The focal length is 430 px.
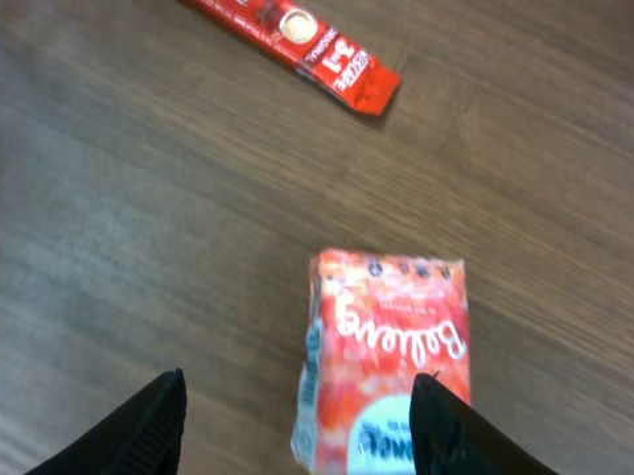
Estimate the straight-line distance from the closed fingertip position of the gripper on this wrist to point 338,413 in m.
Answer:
0.04

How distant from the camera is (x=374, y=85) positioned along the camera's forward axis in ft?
0.66

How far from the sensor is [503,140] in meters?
0.21

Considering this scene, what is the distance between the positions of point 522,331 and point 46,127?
0.696 ft

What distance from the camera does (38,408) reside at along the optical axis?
13.7cm

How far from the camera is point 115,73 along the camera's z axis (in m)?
0.18

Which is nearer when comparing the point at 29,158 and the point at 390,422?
the point at 390,422

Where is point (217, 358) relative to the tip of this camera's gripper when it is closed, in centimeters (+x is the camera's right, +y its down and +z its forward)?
(-3.2, 0.9, 5.9)

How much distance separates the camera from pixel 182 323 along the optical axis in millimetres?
155

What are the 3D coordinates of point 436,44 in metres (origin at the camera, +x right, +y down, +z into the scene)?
(0.061, -0.099, 0.221)

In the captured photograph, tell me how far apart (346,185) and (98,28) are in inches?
5.17

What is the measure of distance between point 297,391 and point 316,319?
31 mm

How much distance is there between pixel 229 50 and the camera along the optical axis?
7.67 inches

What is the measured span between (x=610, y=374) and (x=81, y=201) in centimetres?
22.6

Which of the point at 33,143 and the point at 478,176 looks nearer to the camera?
the point at 33,143

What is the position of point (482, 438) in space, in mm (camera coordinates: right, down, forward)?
(25, 30, 66)

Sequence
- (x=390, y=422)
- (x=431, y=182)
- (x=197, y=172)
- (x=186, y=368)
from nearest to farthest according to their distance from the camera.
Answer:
(x=390, y=422) < (x=186, y=368) < (x=197, y=172) < (x=431, y=182)

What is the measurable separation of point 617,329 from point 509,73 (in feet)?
0.44

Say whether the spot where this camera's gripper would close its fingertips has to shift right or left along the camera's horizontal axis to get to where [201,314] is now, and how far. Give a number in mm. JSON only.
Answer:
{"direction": "left", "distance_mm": 38}

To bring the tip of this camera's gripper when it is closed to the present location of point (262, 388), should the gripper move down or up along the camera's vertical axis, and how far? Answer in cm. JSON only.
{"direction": "down", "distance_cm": 2.0}

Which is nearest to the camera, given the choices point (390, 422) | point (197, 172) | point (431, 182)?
point (390, 422)

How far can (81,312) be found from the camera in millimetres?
149

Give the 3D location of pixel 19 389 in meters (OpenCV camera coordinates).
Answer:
(-0.100, 0.051, 0.138)

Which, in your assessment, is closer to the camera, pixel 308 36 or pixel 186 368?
pixel 186 368

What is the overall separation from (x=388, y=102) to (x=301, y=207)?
0.07 meters

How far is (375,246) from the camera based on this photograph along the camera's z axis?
0.590 feet

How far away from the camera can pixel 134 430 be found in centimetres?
6.6
